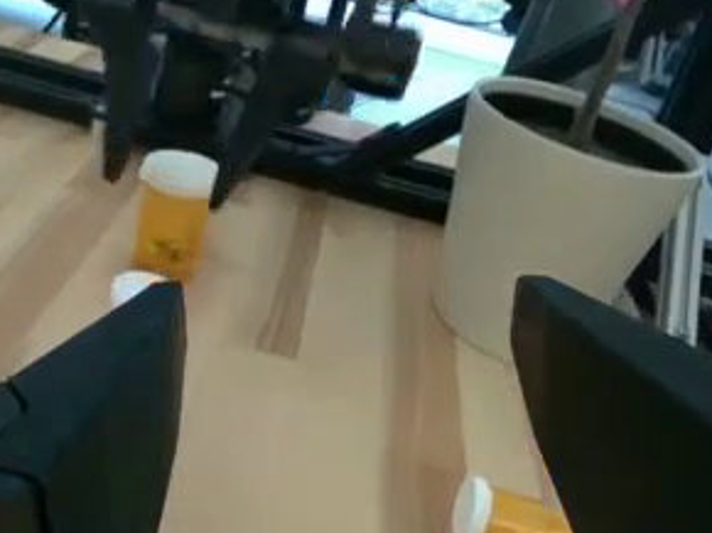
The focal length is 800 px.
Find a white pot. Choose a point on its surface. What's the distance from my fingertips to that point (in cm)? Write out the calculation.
Where the fingertips would meet: at (349, 316), depth ≈ 11.0 cm
White pot: at (558, 214), depth ≈ 42.0 cm
Ahead = object depth - fingertip depth = 42.0 - 11.0 = 31.0 cm
Right of the fingertips ≈ 13.9 cm
Down from the fingertips ≈ 0.1 cm
Total distance = √(ahead² + right² + down²) = √(31.0² + 13.9² + 0.1²) = 34.0 cm
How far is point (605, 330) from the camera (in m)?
0.087
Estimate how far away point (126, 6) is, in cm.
33.6
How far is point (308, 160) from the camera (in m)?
0.615
